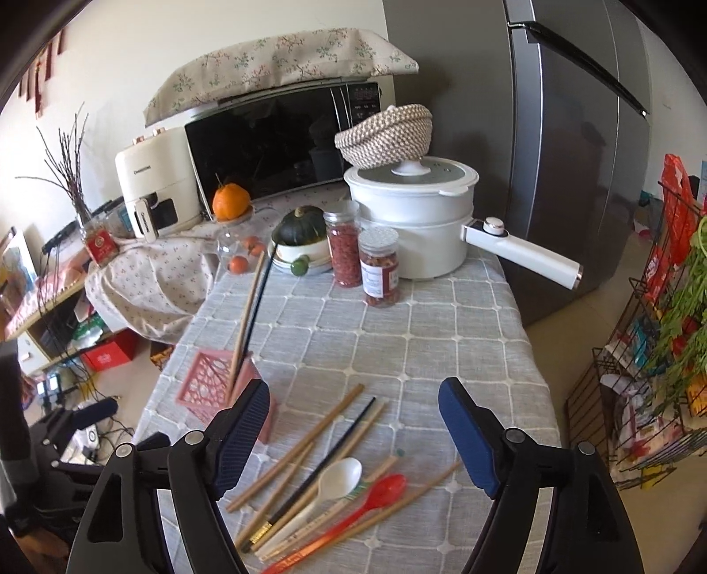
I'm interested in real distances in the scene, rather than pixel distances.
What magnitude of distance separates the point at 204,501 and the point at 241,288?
20.40 inches

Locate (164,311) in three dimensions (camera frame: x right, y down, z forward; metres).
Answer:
(-0.544, 0.003, 0.639)

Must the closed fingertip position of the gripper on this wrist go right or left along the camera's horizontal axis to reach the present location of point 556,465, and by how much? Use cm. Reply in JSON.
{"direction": "right", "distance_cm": 6.2}

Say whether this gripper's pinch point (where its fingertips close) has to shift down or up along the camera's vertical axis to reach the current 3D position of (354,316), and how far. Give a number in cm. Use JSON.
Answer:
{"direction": "up", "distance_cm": 2.7}

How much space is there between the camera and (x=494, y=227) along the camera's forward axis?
0.367m

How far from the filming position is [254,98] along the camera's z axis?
413 millimetres

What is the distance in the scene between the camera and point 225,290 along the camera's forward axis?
523mm

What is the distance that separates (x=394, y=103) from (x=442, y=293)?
72.7 centimetres

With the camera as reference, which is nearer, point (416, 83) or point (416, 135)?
point (416, 135)

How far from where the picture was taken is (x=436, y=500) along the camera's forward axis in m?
0.219

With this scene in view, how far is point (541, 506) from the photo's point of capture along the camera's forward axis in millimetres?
179

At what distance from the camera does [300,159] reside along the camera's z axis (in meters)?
0.546

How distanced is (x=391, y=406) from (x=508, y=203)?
1.562 feet

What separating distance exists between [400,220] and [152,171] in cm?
60.6

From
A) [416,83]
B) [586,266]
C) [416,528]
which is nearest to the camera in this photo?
[416,528]

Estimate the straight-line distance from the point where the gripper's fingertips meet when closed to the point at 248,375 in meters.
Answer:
0.177

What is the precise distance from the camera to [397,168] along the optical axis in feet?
1.367

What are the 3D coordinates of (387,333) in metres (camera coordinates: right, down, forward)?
(0.047, 0.033, 0.400)

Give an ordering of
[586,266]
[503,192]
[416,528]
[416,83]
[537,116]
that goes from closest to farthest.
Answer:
[416,528]
[537,116]
[503,192]
[416,83]
[586,266]

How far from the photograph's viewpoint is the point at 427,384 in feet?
1.080

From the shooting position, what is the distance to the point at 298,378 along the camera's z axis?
14.07 inches

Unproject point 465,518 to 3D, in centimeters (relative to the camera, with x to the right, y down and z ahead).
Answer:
(11.0, 20.8, 19.8)

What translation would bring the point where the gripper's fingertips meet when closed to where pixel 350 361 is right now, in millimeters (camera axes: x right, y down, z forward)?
(-8, 34, 241)

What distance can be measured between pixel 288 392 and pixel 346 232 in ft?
0.833

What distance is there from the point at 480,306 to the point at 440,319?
0.254 ft

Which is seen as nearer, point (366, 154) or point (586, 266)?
point (366, 154)

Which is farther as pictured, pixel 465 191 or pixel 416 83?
pixel 416 83
